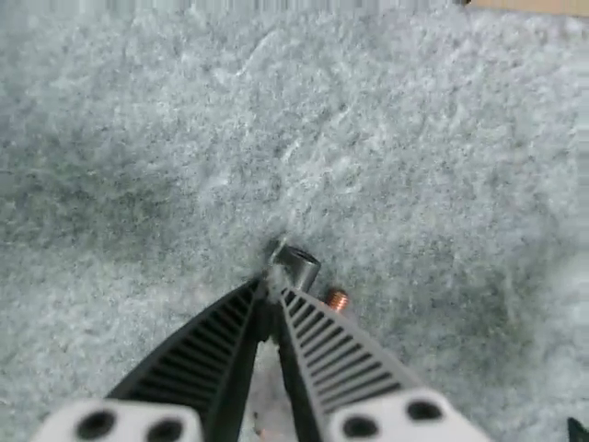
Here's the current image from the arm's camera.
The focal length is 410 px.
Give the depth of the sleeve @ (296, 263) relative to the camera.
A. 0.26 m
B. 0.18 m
B.
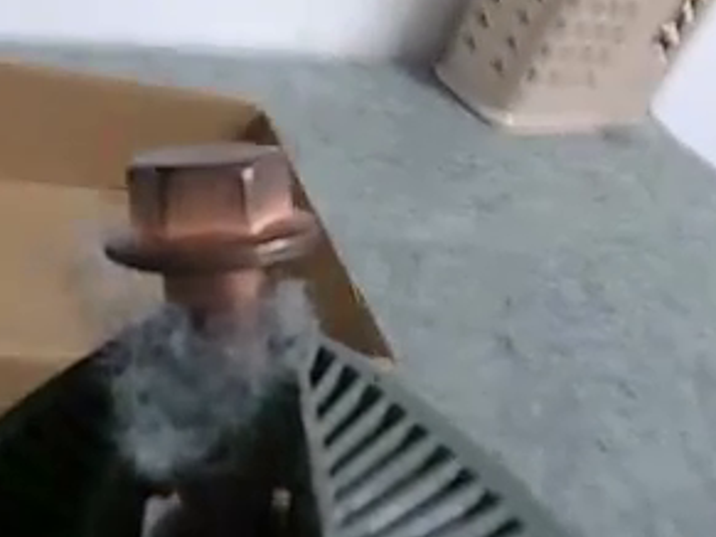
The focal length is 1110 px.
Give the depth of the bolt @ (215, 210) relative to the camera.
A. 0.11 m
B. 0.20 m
A.
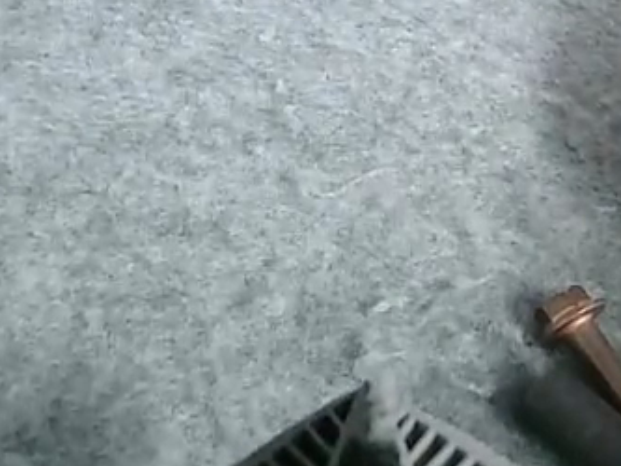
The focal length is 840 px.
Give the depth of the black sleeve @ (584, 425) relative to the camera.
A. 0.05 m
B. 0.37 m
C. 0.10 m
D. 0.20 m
D.
